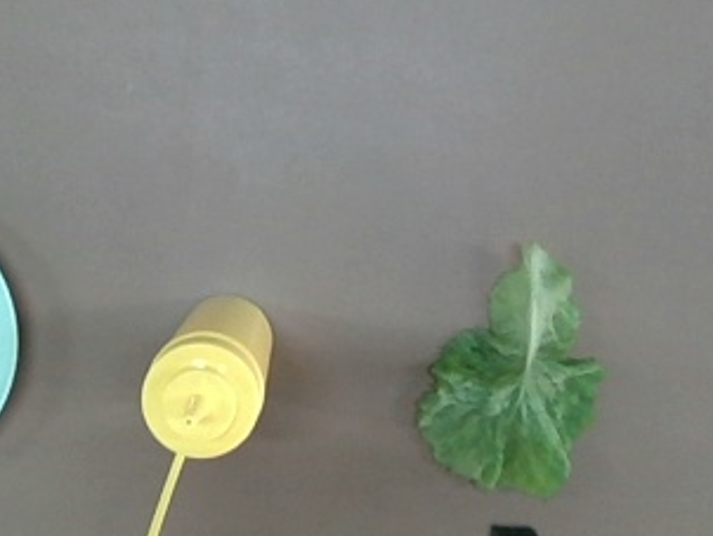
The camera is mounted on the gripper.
> Is the spot at pixel (131,175) in excess of 40 cm from the lens? True or false?
true
> Say the depth of the spot at pixel (695,251).
The camera is 64.1 cm from the spot at pixel (695,251).
> Camera distance of the spot at pixel (643,513)?
About 65.8 cm from the camera.
> What is the Euclidean distance between the spot at pixel (107,180) and the spot at pixel (343,251)?
About 16.9 cm.
> Work out how far the spot at pixel (695,251) is from the spot at pixel (131,175).
Looks like 38.9 cm.
> The spot at pixel (315,31) is how far from the camera?
Estimated at 61.2 cm.
